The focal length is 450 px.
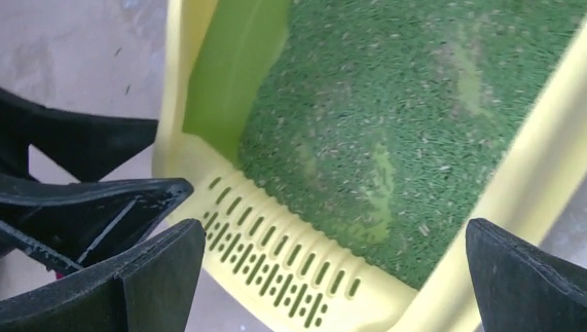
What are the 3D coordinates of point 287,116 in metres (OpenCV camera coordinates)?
(-0.005, -0.044, 0.405)

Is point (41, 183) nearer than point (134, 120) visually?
Yes

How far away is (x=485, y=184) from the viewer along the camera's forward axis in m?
0.322

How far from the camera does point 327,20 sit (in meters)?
0.382

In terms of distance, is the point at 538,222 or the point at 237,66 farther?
the point at 237,66

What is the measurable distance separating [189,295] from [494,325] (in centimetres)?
8.9

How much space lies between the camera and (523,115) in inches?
12.05

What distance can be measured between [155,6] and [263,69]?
15.8 cm

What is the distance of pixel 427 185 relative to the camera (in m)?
0.342

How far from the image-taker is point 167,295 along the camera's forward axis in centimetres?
12.0

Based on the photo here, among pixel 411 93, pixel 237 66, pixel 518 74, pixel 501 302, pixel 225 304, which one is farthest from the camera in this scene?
pixel 225 304

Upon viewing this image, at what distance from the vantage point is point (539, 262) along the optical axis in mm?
95

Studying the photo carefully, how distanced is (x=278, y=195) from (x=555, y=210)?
0.238 meters

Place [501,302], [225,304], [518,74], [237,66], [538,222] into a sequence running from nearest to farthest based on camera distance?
1. [501,302]
2. [538,222]
3. [518,74]
4. [237,66]
5. [225,304]

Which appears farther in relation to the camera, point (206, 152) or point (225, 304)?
point (225, 304)

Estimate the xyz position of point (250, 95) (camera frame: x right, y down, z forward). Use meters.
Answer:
(-0.038, -0.064, 0.415)

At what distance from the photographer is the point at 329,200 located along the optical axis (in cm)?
38.7

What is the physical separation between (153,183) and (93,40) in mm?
323

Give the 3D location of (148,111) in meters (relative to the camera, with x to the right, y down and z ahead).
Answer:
(-0.153, -0.058, 0.493)

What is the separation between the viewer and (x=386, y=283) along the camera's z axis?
0.278m

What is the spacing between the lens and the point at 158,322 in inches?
4.53

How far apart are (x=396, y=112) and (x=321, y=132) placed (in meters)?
0.069

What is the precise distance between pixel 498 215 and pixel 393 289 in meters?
0.081
